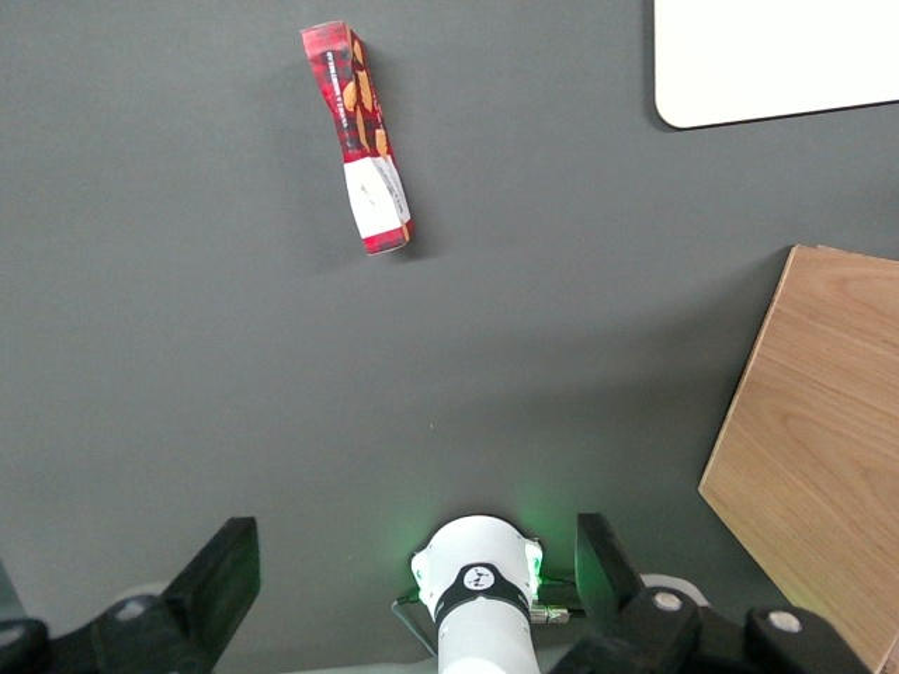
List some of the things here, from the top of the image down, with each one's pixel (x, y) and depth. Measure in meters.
- red snack packet: [337, 56]; 0.493 m
- white rectangular board: [717, 62]; 0.584 m

